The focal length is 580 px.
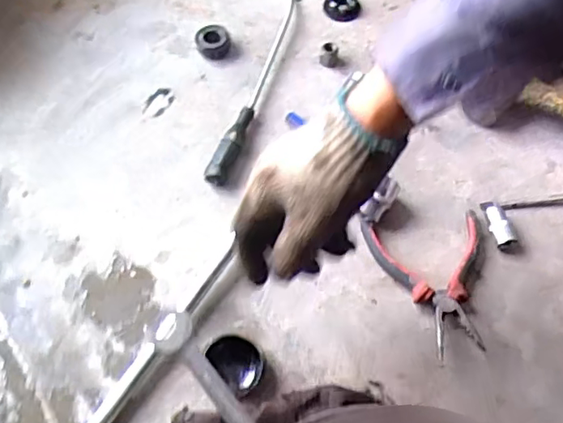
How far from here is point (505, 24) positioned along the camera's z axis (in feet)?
1.109

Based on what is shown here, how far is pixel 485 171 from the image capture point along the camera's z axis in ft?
2.020

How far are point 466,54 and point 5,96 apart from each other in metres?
0.557

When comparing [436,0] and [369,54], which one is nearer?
[436,0]

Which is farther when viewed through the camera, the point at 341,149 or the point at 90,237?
the point at 90,237

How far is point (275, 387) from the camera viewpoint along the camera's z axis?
51.1 centimetres

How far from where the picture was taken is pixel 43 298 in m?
0.562

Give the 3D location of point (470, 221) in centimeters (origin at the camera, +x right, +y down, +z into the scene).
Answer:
(18.8, 1.0, 57.2)

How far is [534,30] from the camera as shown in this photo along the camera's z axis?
1.128ft

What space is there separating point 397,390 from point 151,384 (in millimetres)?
217

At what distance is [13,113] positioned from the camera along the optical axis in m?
0.673

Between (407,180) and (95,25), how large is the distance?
445mm

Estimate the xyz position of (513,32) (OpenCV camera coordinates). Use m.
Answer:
(0.137, -0.106, 0.341)

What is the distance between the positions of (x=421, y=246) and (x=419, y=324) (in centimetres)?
8.0

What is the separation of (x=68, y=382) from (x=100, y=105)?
1.043ft

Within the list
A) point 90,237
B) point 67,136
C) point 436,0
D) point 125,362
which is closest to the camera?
point 436,0

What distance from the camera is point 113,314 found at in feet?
1.812

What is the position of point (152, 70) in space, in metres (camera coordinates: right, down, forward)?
(-0.156, -0.171, 0.704)

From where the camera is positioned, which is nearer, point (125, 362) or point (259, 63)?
point (125, 362)

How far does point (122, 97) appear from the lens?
0.683m

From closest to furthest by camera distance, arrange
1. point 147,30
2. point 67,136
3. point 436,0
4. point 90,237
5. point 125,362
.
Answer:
point 436,0
point 125,362
point 90,237
point 67,136
point 147,30

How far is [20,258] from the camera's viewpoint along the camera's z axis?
58.1cm

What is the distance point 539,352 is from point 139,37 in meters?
0.585
